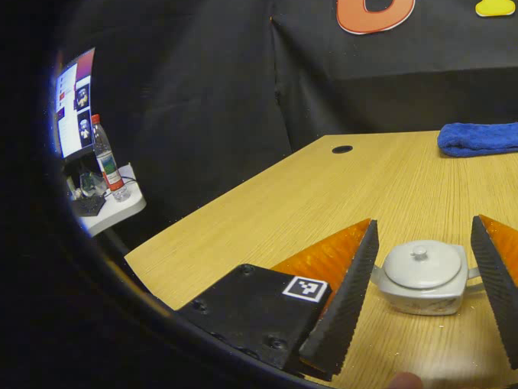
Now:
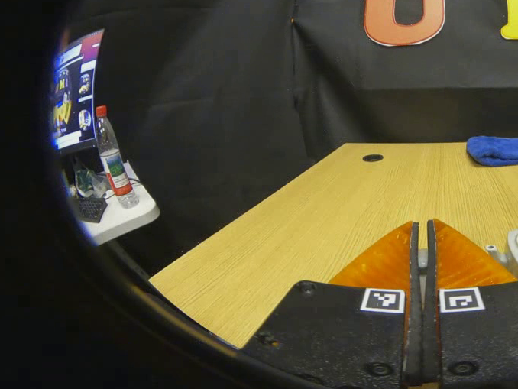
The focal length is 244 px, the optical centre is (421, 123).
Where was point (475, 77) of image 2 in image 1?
[450, 60]
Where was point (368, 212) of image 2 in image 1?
[310, 205]
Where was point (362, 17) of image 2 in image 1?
[335, 8]
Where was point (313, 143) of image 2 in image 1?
[296, 137]
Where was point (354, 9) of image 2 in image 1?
[327, 1]
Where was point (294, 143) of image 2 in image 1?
[280, 137]
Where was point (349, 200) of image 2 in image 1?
[299, 192]
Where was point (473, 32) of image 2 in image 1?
[446, 12]
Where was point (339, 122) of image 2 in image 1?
[321, 115]
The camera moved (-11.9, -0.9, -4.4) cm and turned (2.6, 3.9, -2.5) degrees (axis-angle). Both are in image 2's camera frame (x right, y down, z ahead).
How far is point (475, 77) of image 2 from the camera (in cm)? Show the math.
Same point in image 1: (450, 60)
Lens distortion: too large to triangulate
Estimated depth: about 70.6 cm
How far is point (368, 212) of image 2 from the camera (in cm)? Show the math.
Same point in image 1: (310, 205)
Lens distortion: too large to triangulate
Estimated depth: about 35.9 cm
